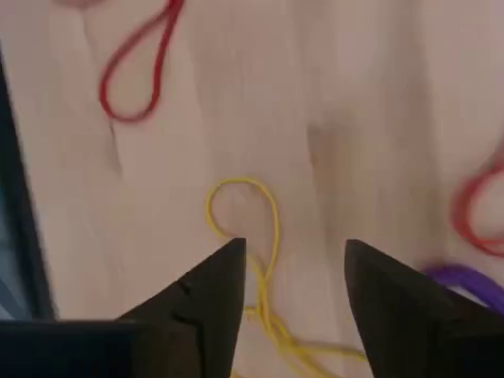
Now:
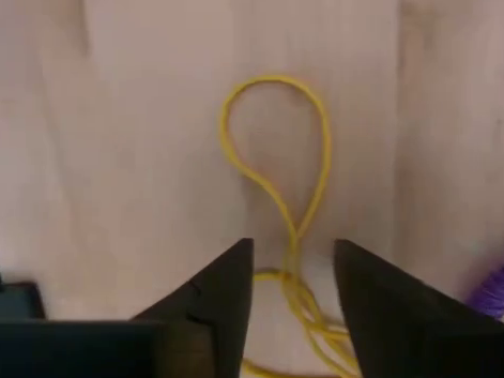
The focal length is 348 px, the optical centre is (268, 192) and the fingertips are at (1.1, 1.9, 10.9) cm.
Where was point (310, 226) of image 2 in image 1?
[273, 272]
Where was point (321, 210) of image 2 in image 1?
[278, 261]
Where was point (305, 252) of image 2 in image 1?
[272, 291]
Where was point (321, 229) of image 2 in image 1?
[280, 274]
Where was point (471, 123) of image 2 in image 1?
[362, 195]
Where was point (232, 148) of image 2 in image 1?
[214, 222]
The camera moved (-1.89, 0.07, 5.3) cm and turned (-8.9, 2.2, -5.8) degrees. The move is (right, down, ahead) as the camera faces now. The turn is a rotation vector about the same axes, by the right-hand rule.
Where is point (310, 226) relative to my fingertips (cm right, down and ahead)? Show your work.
In image 1: (273, 272)
Lens distortion: small
Corrected for the turn = (273, 272) rotated by (8.9, -2.2, 5.8) degrees = (254, 216)
Shift in x = 254 - 310 = -56 px
Pixels from centre = 254 - 268 = -14 px
Depth = (focal length * move right - pixels from centre * move ahead) / shift = (348 * (-1.89) - (-14) * 5.3) / (-56) = (-657.72 - (-74.2)) / (-56) = -583.52 / (-56) = 10.4 cm
Right of the camera = (x - centre x) * depth / focal length = (310 - 268) * 10.4 / 348 = 1.3 cm
Down from the camera = (y - centre y) * depth / focal length = (226 - 192) * 10.4 / 348 = 1.0 cm
Offset = (right, down, depth) - fingertips = (1.3, 1.0, 10.4) - (1.1, 1.9, 10.9) = (0.2, -0.9, -0.5) cm
If I closed now, would that point be between the fingertips? yes
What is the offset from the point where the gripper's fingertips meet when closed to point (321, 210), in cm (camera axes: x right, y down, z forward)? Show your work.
In image 1: (278, 261)
Lens distortion: small
Corrected for the turn = (278, 261) rotated by (8.9, -2.2, 5.8) degrees = (260, 206)
Shift in x = 260 - 321 = -61 px
Pixels from centre = 260 - 268 = -8 px
Depth = (focal length * move right - pixels from centre * move ahead) / shift = (348 * (-1.89) - (-8) * 5.3) / (-61) = (-657.72 - (-42.4)) / (-61) = -615.32 / (-61) = 10.1 cm
Right of the camera = (x - centre x) * depth / focal length = (321 - 268) * 10.1 / 348 = 1.5 cm
Down from the camera = (y - centre y) * depth / focal length = (210 - 192) * 10.1 / 348 = 0.5 cm
Offset = (right, down, depth) - fingertips = (1.5, 0.5, 10.1) - (1.1, 1.9, 10.9) = (0.4, -1.4, -0.8) cm
If I closed now, would that point be between the fingertips? maybe
